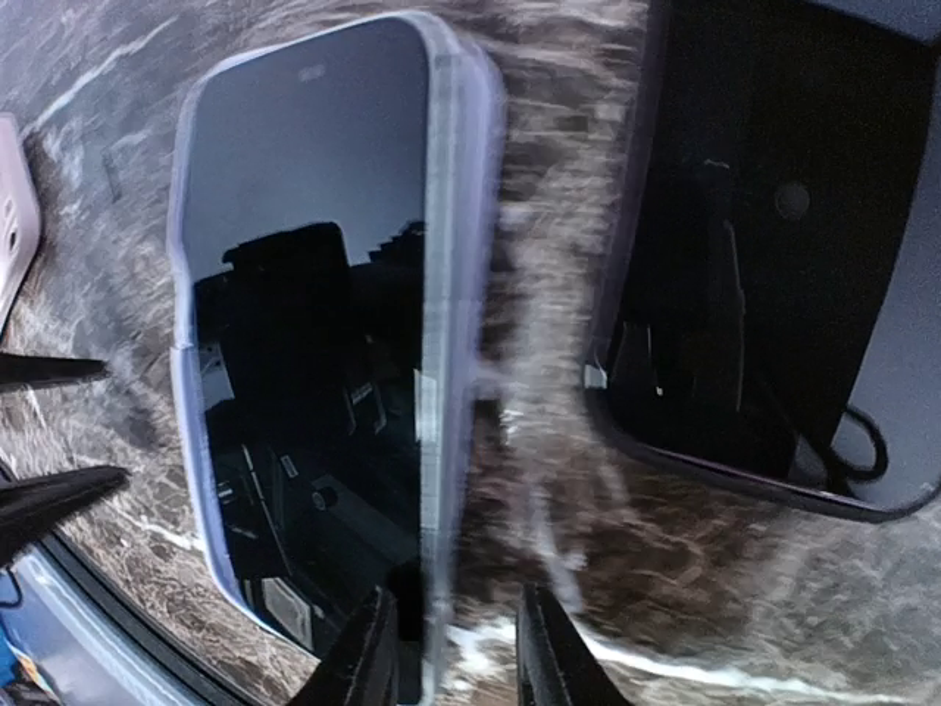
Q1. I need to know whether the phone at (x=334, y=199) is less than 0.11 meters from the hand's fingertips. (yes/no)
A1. Yes.

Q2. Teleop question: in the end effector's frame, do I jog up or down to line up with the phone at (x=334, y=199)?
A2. Up.

